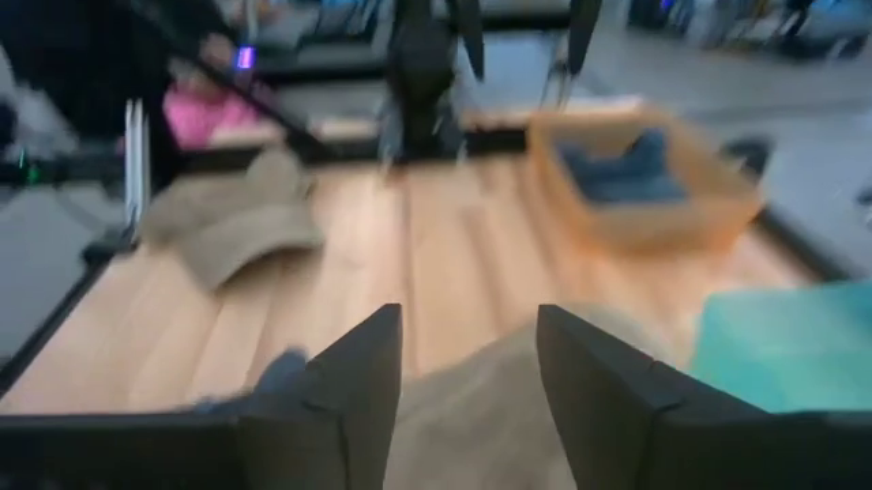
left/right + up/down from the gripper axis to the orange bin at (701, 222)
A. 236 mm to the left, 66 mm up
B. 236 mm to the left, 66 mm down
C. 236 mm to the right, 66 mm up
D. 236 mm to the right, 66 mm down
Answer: D.
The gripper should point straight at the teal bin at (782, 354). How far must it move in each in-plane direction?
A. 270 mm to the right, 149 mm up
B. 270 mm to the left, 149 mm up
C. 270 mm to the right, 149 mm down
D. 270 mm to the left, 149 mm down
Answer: C.
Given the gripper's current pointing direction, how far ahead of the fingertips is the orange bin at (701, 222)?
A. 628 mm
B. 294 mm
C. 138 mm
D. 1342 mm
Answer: B.
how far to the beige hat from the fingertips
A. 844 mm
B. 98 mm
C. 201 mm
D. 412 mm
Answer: D.
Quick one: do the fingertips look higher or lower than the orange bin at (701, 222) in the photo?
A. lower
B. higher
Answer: A.
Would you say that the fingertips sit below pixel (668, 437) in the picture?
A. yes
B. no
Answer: B.
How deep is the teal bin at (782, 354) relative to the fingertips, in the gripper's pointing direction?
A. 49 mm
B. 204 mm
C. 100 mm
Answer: B.
